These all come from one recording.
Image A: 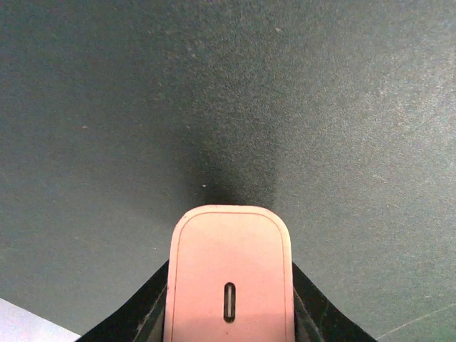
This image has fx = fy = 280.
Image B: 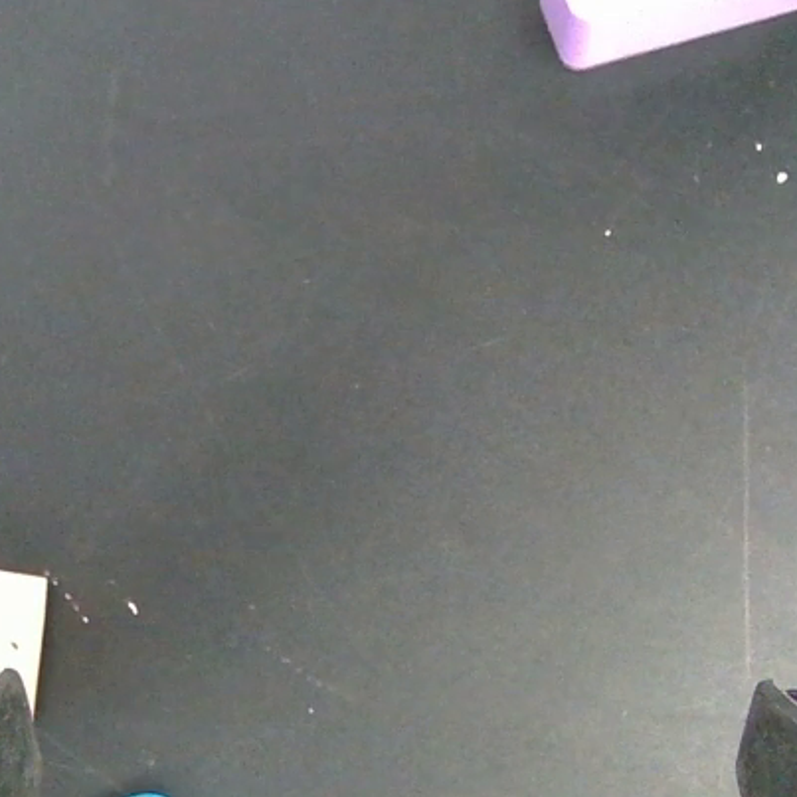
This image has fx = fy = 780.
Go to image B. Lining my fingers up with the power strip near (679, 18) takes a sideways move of 125 millimeters to the right.
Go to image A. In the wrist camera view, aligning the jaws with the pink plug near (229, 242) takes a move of 0 millimeters to the left and 23 millimeters up.
